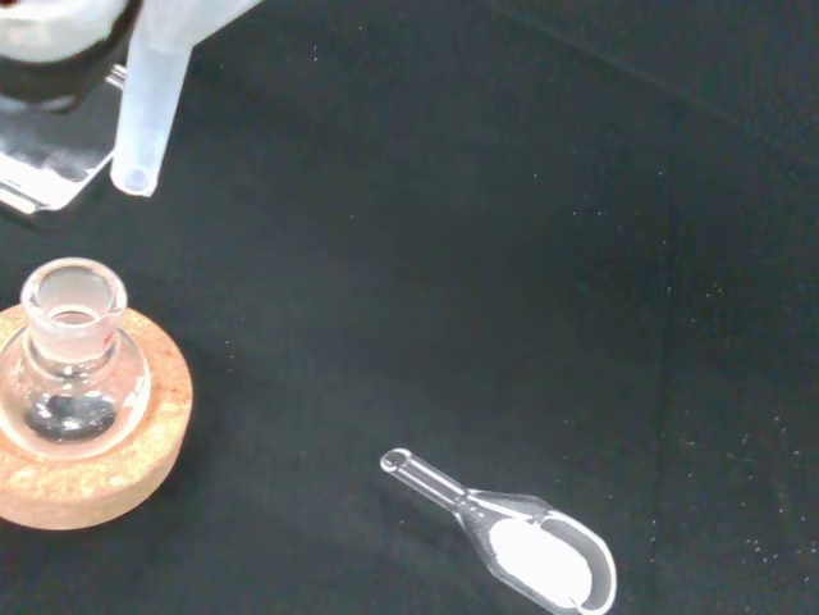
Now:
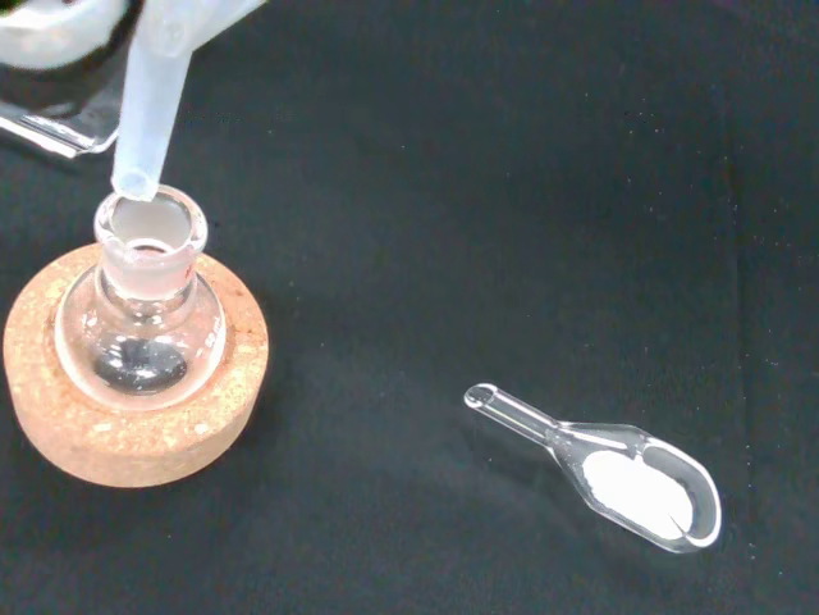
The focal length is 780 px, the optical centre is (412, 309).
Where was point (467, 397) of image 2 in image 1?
[383, 461]
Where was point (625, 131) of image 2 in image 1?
[569, 211]
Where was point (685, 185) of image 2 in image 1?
[622, 266]
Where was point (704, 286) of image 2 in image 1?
[629, 364]
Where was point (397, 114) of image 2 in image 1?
[351, 185]
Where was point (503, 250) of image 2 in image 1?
[438, 320]
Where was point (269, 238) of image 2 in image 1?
[213, 298]
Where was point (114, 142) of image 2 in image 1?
[75, 200]
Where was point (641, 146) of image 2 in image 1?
[584, 227]
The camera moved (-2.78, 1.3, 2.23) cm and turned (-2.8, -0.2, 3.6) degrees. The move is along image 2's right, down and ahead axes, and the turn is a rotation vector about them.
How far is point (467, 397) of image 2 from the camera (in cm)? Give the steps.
Match in image 1: (383, 461)
Lens distortion: small
Without the rotation = (383, 461) rotated by (2.8, 0.2, -3.6) degrees = (394, 423)
Shift in x = 394 - 467 = -73 px
Pixels from centre = 394 - 412 = -18 px
Depth = (focal length · move right - pixels from centre · move ahead) / shift = (780 · (-2.78) - (-18) · 2.23) / (-73) = (-2168.4 - (-40.14)) / (-73) = -2128.26 / (-73) = 29.2 cm
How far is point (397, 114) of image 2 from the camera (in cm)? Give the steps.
Match in image 1: (351, 185)
Lens distortion: small
Without the rotation = (351, 185) rotated by (2.8, 0.2, -3.6) degrees = (344, 150)
Shift in x = 344 - 397 = -53 px
Pixels from centre = 344 - 412 = -68 px
Depth = (focal length · move right - pixels from centre · move ahead) / shift = (780 · (-2.78) - (-68) · 2.23) / (-53) = (-2168.4 - (-151.64)) / (-53) = -2016.76 / (-53) = 38.1 cm
